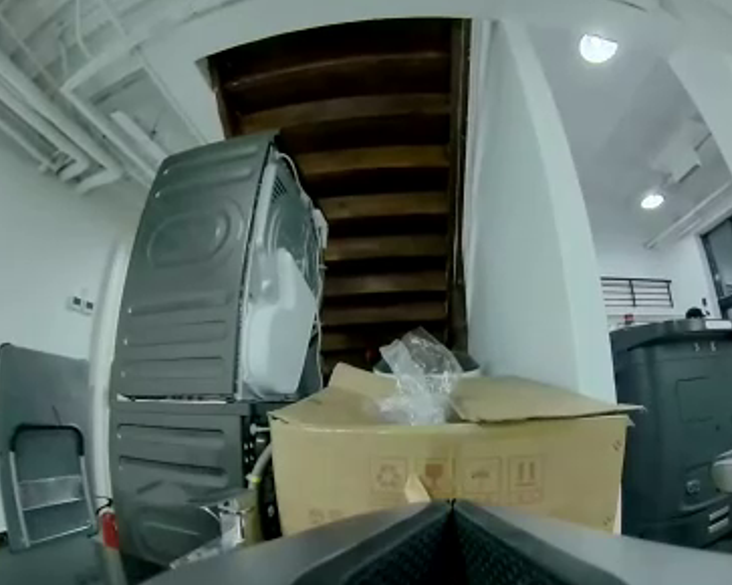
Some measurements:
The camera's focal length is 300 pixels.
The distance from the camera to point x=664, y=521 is 15.9 in.
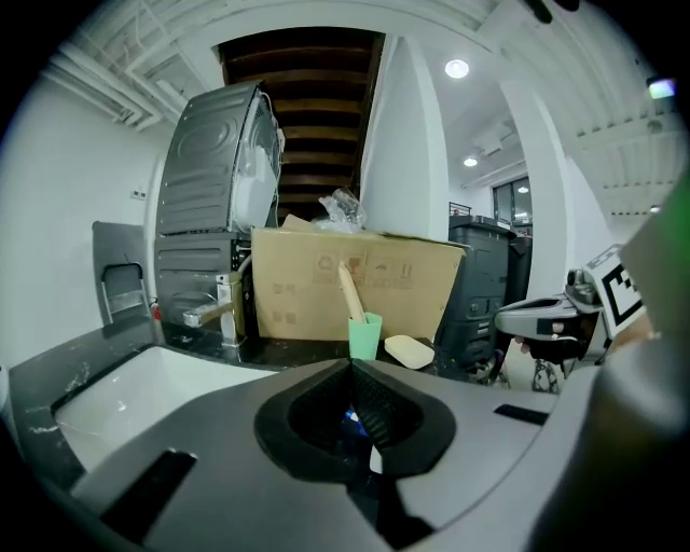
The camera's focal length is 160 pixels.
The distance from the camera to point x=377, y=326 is 11.7 in.
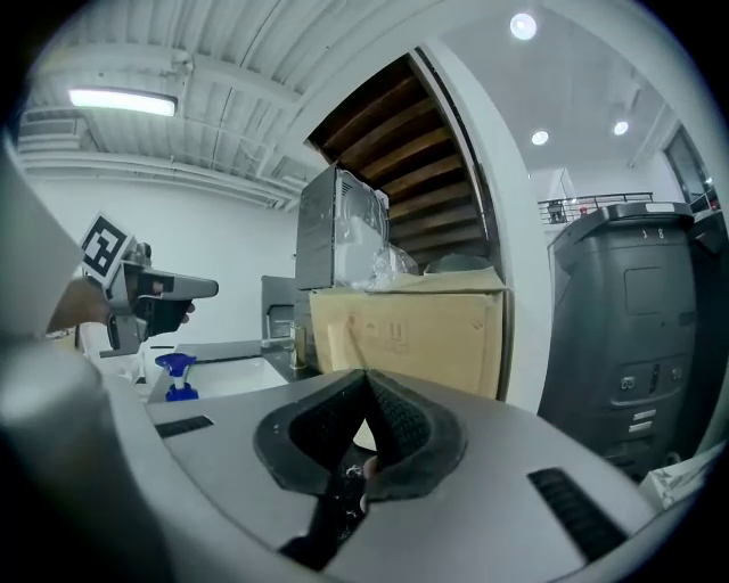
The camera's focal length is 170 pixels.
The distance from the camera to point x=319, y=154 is 62.1 in.
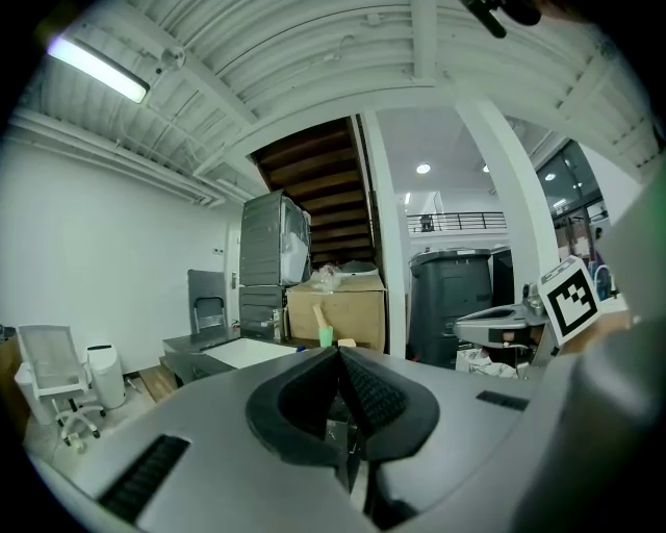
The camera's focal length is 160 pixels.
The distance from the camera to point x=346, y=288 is 31.1 in.
